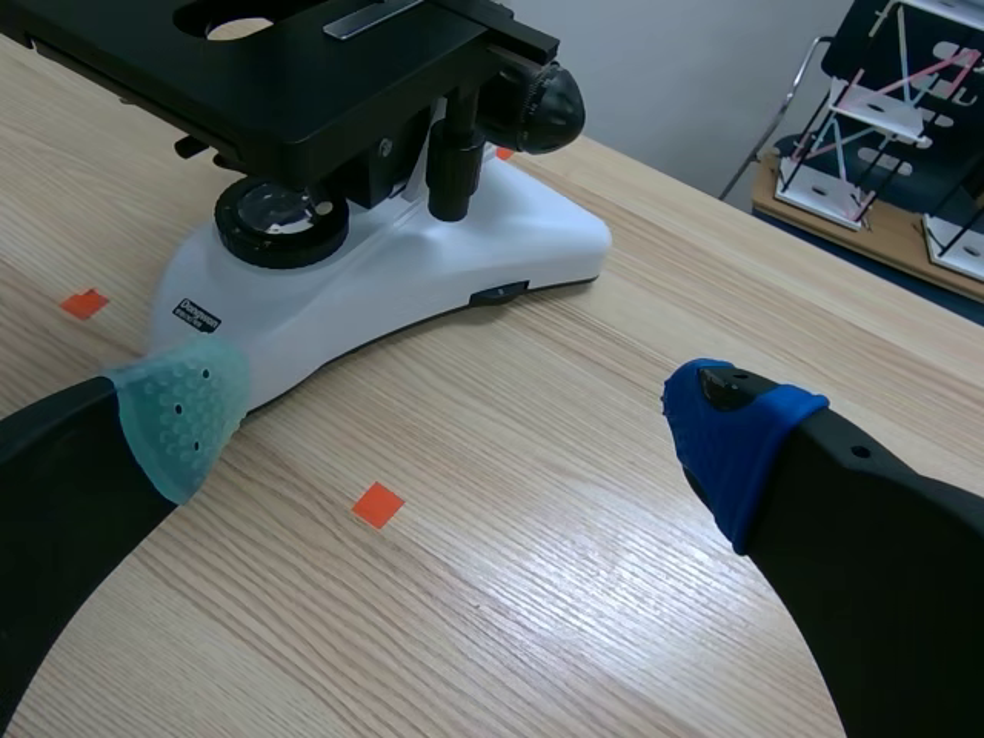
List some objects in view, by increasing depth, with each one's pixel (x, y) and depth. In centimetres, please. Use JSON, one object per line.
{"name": "orange tape square", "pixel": [378, 505], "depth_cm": 30.8}
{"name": "orange tape square", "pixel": [86, 305], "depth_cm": 34.7}

